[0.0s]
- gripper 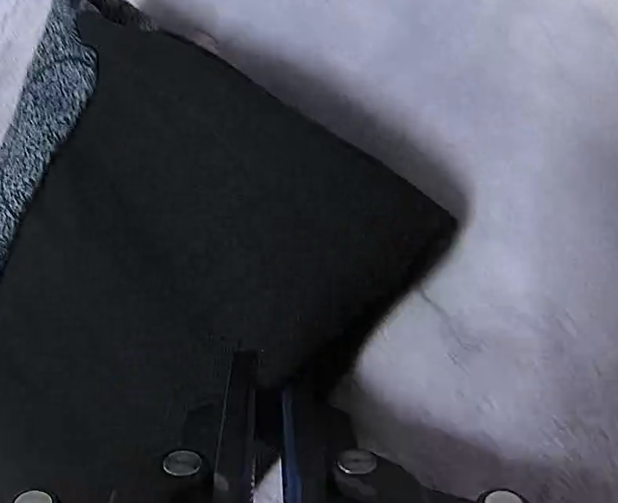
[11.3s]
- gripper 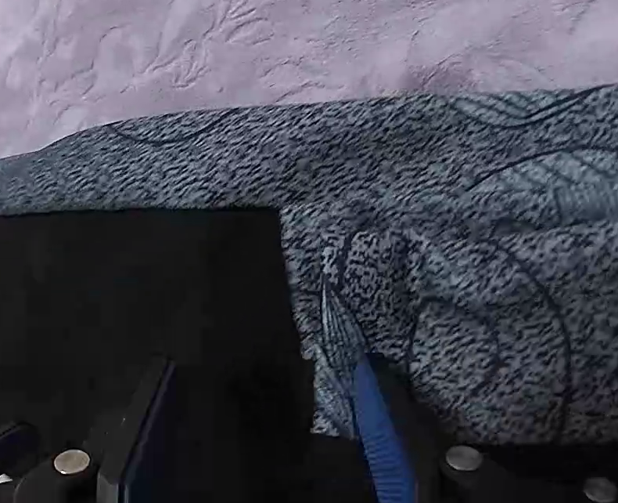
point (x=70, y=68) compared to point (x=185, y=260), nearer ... Point (x=185, y=260).
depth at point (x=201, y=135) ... 148 millimeters.
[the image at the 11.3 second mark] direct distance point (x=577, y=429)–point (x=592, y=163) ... 61 millimeters.
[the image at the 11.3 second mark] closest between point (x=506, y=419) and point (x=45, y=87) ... Point (x=506, y=419).
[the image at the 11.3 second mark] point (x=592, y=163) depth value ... 98 millimeters.
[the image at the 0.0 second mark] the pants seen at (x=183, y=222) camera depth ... 125 millimeters.
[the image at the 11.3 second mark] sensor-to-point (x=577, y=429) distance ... 95 millimeters.
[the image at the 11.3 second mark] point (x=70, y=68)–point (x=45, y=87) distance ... 28 millimeters.
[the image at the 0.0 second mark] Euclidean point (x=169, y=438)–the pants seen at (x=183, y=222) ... 64 millimeters.
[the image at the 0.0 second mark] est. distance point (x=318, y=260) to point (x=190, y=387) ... 52 millimeters.
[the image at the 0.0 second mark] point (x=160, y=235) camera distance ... 129 millimeters.
